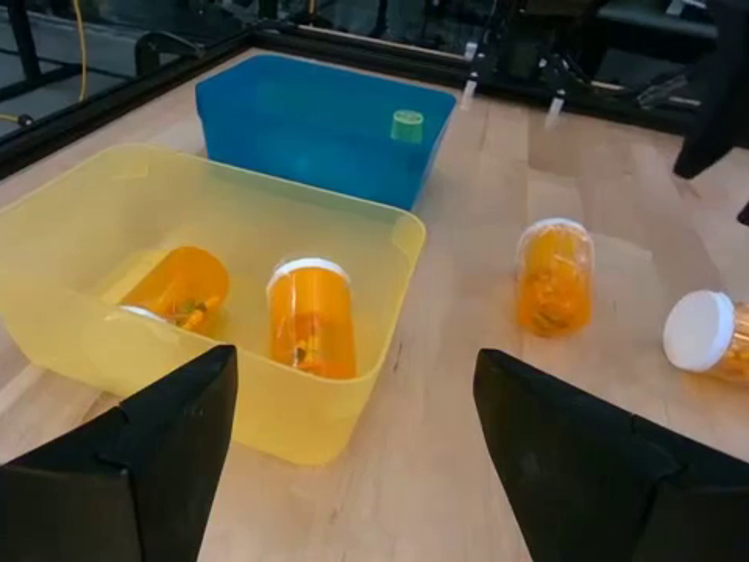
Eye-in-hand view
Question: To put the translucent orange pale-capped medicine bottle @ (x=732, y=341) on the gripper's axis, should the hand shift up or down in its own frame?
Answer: Down

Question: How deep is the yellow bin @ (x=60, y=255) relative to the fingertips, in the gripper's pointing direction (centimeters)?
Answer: Around 15.8 cm

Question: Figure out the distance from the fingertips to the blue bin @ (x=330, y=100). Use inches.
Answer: Around 15.9 in

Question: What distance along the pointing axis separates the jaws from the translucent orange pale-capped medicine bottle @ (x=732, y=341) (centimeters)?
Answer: Around 14.8 cm

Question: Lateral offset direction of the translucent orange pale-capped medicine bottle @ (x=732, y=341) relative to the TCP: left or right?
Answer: Right

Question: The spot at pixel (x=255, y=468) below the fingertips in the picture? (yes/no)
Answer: Yes

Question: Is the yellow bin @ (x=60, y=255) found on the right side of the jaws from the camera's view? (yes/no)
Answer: No

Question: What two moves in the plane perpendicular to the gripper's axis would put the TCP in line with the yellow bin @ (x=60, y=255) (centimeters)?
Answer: 14.4 cm to the left / 2.0 cm down

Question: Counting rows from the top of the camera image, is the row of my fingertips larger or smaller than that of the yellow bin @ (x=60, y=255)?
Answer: Larger

